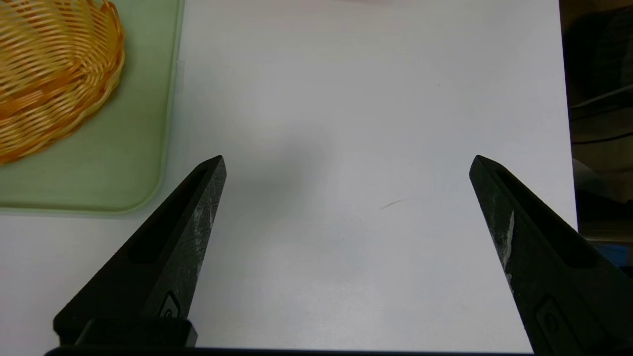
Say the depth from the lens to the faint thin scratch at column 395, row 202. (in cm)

Close to 30 cm.

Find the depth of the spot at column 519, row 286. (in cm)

It's 9 cm away.

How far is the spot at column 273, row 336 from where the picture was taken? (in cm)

That's 26 cm.

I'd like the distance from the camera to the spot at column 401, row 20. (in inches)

It's about 13 in away.

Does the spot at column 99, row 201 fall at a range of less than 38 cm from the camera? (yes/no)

yes

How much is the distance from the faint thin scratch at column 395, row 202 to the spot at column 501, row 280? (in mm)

Looks like 127 mm.

